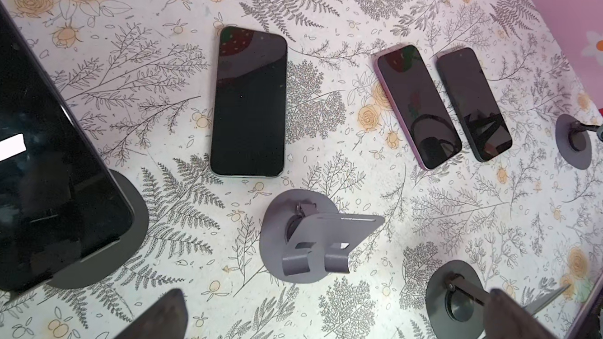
Q1. Compute the real length of the pink-edged phone located at x=399, y=68. Use metres. Answer in JSON.
A1. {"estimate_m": 0.141}

Q2. How far from the camera would you say the dark phone located at x=20, y=195 is? Use metres. Answer in JSON.
A2. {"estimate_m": 0.159}

Q3. Give the depth of the round-based stand located at x=454, y=311 relative to the camera. Use metres. Answer in JSON.
A3. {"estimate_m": 0.328}

